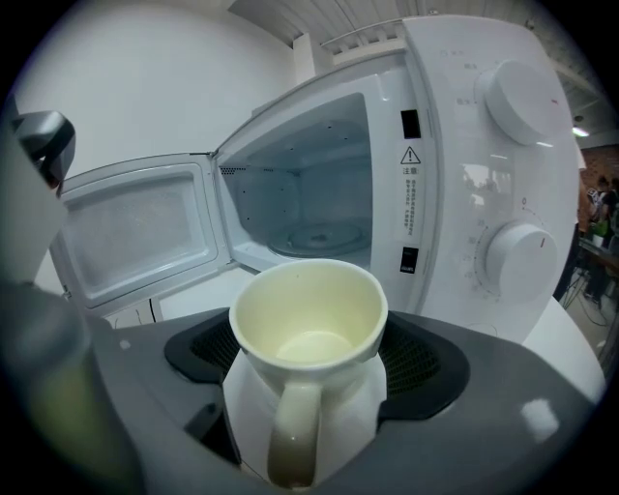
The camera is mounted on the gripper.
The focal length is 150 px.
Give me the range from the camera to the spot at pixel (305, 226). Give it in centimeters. 39.9 cm
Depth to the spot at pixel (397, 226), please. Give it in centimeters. 10.1 cm
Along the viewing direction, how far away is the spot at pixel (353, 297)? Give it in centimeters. 8.2 cm
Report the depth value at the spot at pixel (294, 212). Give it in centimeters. 43.2 cm
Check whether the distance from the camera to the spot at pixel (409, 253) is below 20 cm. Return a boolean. True
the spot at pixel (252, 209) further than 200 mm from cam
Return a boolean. True
